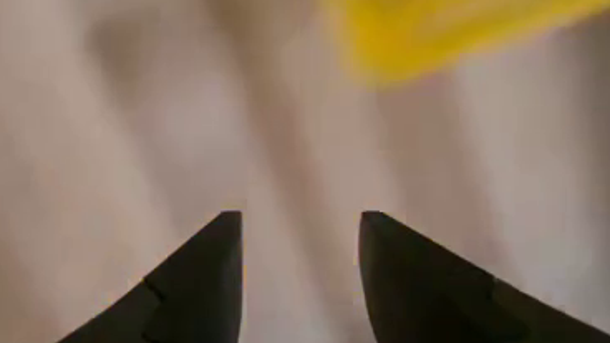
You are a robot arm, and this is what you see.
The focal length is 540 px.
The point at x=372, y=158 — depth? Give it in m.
It's about 0.205 m away.
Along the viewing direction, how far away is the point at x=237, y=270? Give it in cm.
Maybe 9.1 cm.
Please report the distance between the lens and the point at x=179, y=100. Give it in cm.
Estimated at 18.7 cm.
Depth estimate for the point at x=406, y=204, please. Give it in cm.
I'd estimate 21.5 cm.
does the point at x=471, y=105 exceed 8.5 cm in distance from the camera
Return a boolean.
true
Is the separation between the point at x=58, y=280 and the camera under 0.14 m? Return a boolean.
false
